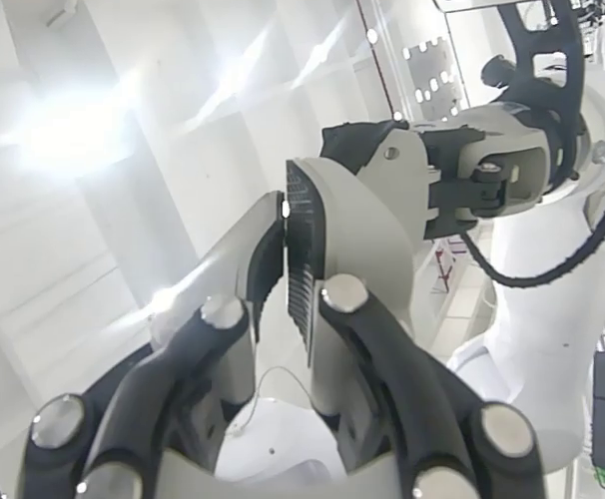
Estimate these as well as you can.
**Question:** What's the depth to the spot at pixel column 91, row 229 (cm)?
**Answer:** 477.4 cm.

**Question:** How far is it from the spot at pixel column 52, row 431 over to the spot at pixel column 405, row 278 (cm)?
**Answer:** 7.1 cm.

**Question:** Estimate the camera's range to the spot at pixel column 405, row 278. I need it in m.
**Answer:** 0.100 m.

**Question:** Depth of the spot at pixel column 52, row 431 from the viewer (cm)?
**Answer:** 7.2 cm.

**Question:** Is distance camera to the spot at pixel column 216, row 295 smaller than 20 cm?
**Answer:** Yes.

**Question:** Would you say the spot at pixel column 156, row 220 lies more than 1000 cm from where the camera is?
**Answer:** No.

